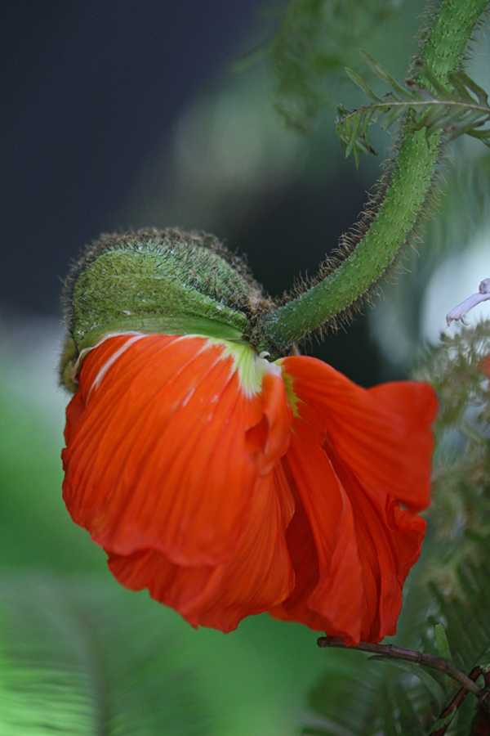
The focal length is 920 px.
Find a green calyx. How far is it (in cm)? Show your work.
Location: (158, 291)
Endpoints: (64, 298), (258, 284)
Size in pixels = √((258 − 64)² + (298 − 284)²) = 195 px
Physical size ≈ 2.2 cm
Distance from the camera = focal length × physical size / size in pixels = 920 × 2.2 / 195 = 10.4 cm
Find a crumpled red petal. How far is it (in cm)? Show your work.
Location: (354, 508)
Endpoints: (349, 643), (358, 388)
Size in pixels = √((358 − 349)² + (643 − 388)²) = 255 px
Physical size ≈ 2.6 cm
Distance from the camera = focal length × physical size / size in pixels = 920 × 2.6 / 255 = 9.4 cm
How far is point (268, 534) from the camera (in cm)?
9.0
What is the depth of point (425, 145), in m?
0.092
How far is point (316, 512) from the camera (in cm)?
9.3
